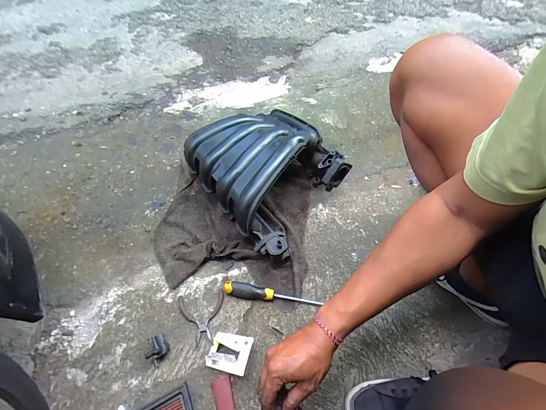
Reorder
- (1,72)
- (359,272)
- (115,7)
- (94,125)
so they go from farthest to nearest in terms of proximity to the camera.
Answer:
(115,7) → (1,72) → (94,125) → (359,272)

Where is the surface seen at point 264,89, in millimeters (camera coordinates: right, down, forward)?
(-34, -449, 1058)

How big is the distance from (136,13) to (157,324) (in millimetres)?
1296

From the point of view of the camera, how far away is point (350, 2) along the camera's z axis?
1622 mm

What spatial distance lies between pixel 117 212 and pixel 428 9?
1963mm

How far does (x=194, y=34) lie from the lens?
1163 millimetres

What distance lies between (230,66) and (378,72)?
0.652 m

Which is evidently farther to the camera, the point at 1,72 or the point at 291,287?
the point at 1,72

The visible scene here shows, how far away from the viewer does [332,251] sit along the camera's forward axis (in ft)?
2.252

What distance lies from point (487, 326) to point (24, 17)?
1.917m

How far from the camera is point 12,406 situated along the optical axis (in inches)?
14.19

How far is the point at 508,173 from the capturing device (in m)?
0.264

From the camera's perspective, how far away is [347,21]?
58.68 inches

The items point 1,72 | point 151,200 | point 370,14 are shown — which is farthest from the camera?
point 370,14

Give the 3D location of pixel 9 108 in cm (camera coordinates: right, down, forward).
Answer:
(-91.0, -33.1, 93.8)

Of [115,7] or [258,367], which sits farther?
[115,7]

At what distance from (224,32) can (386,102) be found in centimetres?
76.7

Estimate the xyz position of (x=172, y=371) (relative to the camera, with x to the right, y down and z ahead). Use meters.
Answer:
(-0.200, 0.330, 0.540)

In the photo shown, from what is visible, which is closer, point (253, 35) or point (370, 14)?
point (253, 35)

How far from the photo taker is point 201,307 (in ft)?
1.988

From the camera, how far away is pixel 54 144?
34.31 inches

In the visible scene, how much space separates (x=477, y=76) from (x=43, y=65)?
1391 millimetres

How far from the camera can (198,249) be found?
65.9 centimetres
